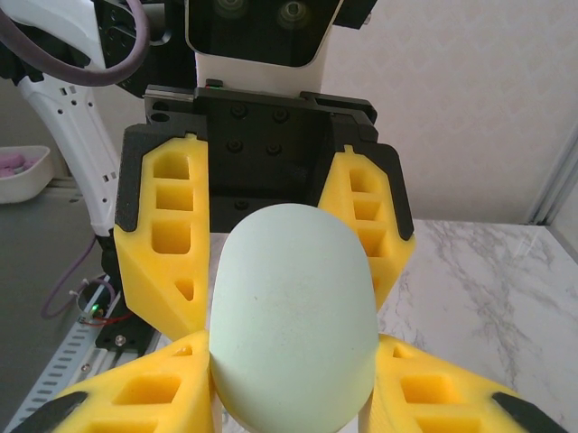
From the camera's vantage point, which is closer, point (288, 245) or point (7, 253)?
point (288, 245)

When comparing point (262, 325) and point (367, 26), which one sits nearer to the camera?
point (262, 325)

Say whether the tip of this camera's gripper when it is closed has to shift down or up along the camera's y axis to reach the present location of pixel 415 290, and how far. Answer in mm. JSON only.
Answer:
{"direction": "down", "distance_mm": 83}

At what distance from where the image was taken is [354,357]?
80mm

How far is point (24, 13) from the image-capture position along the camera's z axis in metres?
0.33

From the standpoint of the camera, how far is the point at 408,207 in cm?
12.3

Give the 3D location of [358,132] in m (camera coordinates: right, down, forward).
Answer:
(0.026, -0.033, 0.136)

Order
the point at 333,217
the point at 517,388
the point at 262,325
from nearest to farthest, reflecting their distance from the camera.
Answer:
the point at 262,325 → the point at 333,217 → the point at 517,388

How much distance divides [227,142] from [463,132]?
2.229 feet

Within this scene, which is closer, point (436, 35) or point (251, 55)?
point (251, 55)

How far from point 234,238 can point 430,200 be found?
0.78 metres

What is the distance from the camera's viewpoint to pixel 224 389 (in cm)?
7.7

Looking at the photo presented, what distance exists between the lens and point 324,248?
95 mm

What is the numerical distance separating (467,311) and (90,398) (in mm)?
594

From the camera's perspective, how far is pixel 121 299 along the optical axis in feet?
1.77

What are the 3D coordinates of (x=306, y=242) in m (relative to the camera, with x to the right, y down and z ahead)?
(0.005, 0.006, 0.095)

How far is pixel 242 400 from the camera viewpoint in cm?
7.6

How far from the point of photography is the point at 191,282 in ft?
0.31

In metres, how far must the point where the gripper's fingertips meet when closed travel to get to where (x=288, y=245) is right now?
0.03

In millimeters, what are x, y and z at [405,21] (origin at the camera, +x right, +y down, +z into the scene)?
(190, -325, 579)

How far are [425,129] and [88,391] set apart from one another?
0.73 meters

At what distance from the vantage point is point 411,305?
1.836ft

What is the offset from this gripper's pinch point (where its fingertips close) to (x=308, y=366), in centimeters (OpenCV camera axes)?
(0.4, -0.3, -1.5)

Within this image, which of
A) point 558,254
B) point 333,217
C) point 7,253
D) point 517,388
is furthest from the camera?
point 558,254

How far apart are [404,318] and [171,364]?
0.52 m

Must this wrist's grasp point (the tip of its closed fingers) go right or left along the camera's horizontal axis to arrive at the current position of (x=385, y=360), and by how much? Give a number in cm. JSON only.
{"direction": "right", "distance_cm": 2.0}

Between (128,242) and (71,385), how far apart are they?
1.508 ft
